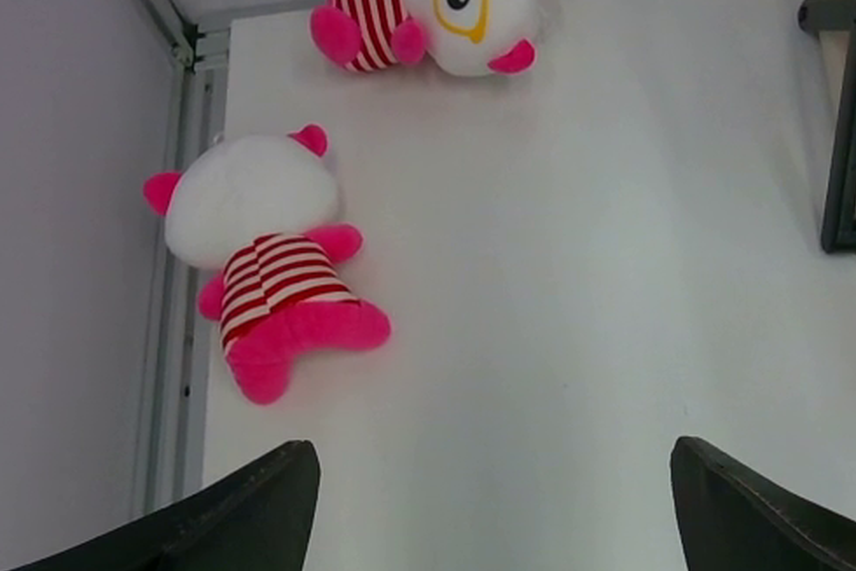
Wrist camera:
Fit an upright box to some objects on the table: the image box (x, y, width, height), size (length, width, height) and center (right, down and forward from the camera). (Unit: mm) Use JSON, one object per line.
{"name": "pink panda plush toy", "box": [143, 126, 248, 279], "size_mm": [178, 133, 79], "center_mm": [-112, -19, 520]}

